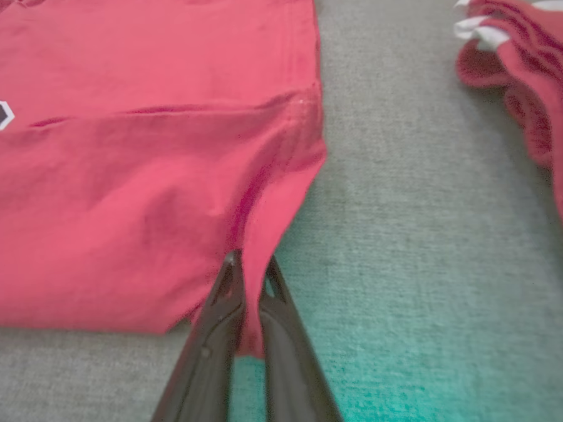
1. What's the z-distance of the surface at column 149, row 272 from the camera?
9.1 cm.
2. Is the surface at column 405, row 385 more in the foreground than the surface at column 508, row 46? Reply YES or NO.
YES.
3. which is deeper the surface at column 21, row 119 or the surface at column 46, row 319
The surface at column 21, row 119.
